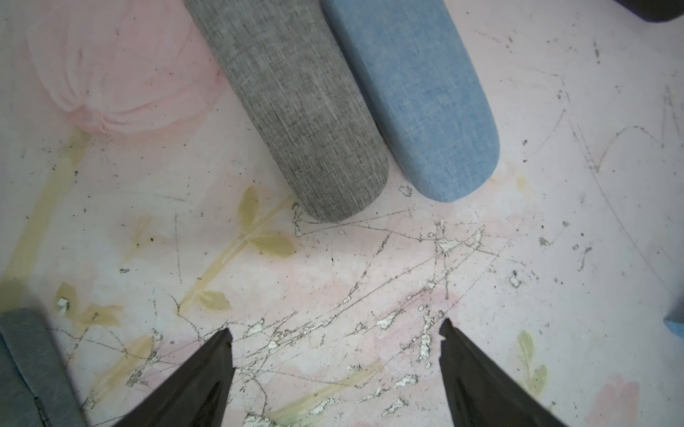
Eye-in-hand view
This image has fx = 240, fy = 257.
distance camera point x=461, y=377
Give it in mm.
80 mm

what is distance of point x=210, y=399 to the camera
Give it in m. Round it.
0.08 m

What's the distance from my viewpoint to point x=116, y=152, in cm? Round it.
14 cm

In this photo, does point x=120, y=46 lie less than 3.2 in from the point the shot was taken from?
No

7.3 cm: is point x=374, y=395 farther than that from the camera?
Yes

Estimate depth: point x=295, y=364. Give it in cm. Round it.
16 cm

